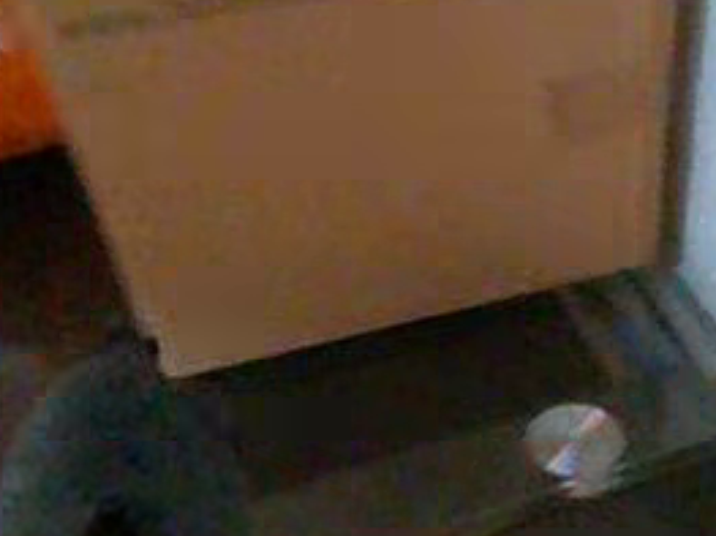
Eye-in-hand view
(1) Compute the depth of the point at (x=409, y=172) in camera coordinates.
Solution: 0.331 m.
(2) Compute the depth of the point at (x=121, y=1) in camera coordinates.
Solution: 0.283 m.
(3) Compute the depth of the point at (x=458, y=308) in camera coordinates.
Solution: 0.372 m.
